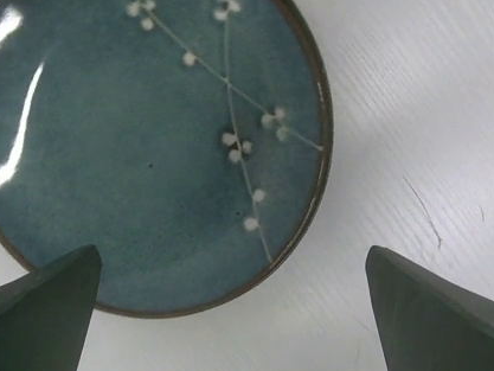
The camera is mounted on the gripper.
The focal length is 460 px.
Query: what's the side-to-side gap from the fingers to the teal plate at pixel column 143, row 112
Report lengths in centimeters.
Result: 5.1 to the left
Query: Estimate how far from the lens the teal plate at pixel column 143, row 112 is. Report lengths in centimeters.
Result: 26.8
